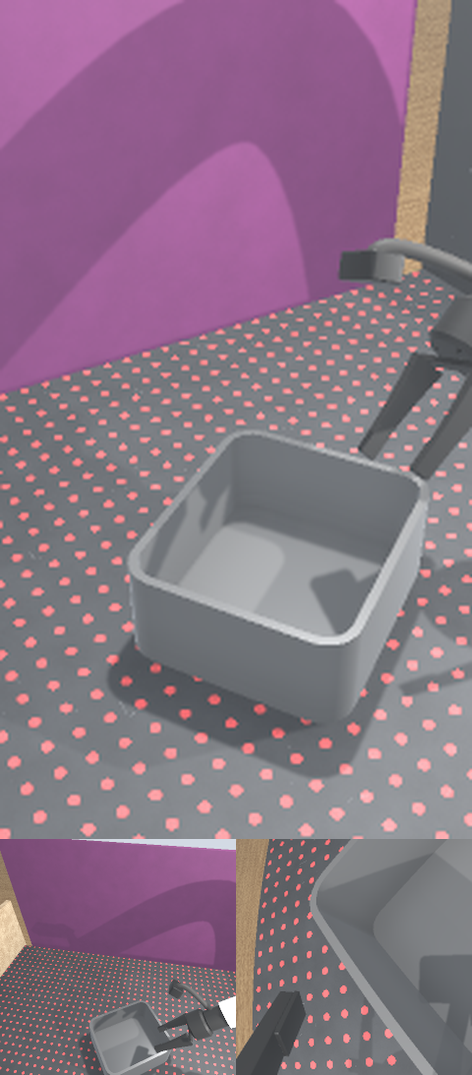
The image puts pixel (355,935) at a depth of 11.0 in.
The image puts pixel (445,911) at a depth of 11.0 in.
The image puts pixel (437,983) at a depth of 10.6 in.
The image puts pixel (411,972) at a depth of 11.3 in.
